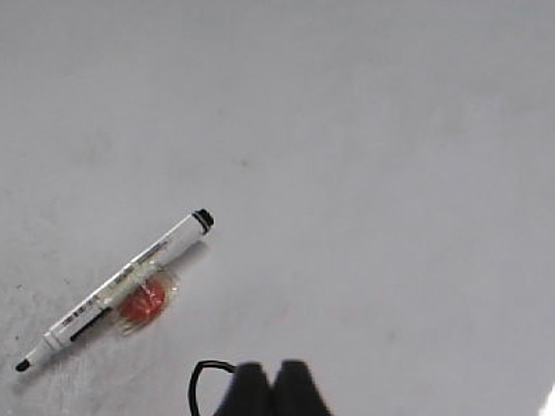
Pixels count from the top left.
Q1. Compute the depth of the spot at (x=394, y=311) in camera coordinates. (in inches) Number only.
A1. 14.7

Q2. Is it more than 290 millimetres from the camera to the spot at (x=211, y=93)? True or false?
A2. true

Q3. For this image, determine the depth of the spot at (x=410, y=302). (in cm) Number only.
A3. 37.4

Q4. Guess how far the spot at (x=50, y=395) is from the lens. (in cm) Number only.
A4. 38.4

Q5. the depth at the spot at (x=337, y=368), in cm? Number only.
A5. 35.9

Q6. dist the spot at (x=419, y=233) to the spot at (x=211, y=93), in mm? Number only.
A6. 207

